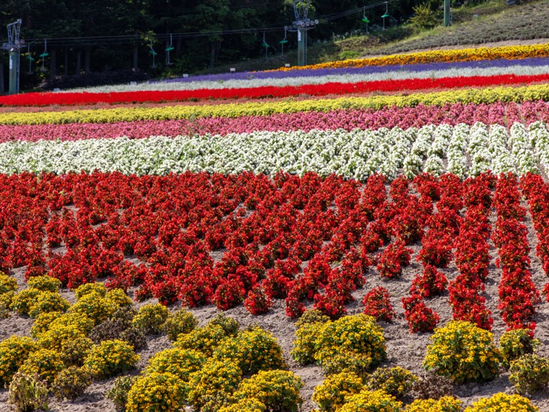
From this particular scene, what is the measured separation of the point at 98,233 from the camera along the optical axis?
529 inches

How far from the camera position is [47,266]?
1248cm

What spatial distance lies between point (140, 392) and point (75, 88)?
46150mm

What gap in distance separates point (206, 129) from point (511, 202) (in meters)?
11.0

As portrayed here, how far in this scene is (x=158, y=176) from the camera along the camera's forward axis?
16.7 metres

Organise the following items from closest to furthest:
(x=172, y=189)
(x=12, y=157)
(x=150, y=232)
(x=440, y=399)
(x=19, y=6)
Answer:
(x=440, y=399), (x=150, y=232), (x=172, y=189), (x=12, y=157), (x=19, y=6)

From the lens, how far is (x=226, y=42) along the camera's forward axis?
237ft

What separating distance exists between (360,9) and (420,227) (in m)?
66.3

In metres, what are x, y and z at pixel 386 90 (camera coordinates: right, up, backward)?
(3.72, 3.81, -24.52)

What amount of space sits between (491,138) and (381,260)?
7.34 meters

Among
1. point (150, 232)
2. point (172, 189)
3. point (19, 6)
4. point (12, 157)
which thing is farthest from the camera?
point (19, 6)

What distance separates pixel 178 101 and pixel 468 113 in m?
13.8

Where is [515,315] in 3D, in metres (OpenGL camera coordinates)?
(2.59, -1.17, -7.97)

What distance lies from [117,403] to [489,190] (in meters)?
7.80

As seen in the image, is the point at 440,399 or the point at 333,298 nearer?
the point at 440,399

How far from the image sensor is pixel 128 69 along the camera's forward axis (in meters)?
63.9

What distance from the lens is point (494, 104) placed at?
64.5 ft

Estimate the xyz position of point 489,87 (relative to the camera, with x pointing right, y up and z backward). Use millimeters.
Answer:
(6459, 3573, -22323)

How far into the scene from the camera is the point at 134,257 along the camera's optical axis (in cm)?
1280

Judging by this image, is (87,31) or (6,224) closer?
(6,224)

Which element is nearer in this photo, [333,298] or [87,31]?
[333,298]

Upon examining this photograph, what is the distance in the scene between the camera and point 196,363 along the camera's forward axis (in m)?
7.86

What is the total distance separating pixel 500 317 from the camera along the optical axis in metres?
8.56
